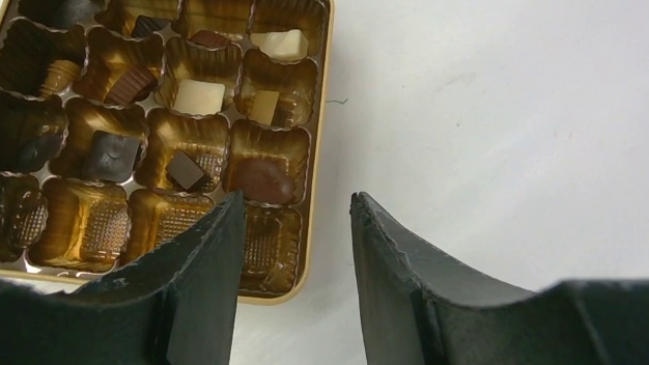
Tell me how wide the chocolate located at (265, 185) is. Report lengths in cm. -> about 3.3 cm
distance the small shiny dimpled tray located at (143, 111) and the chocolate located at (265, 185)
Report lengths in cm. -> about 7.6 cm
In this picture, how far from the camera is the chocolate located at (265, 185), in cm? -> about 25.2 cm
